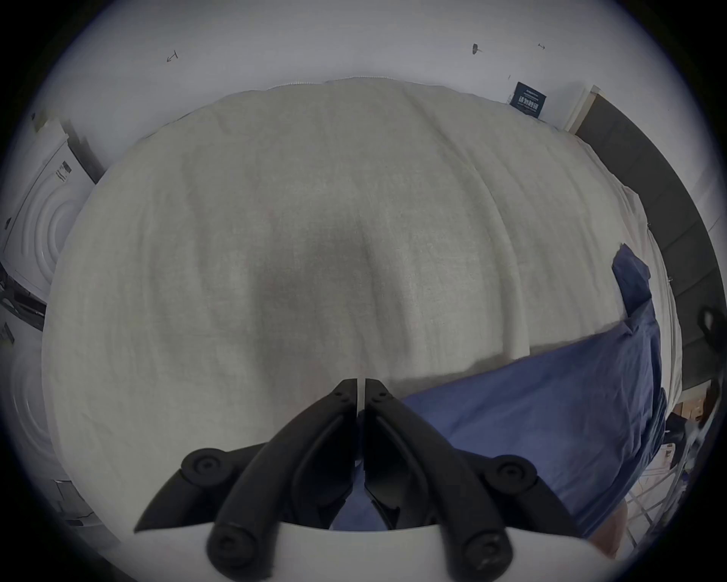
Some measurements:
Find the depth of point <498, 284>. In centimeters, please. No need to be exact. 16
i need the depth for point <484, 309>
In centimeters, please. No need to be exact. 15
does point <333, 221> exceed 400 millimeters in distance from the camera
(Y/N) N.
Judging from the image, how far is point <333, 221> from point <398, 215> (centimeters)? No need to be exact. 6
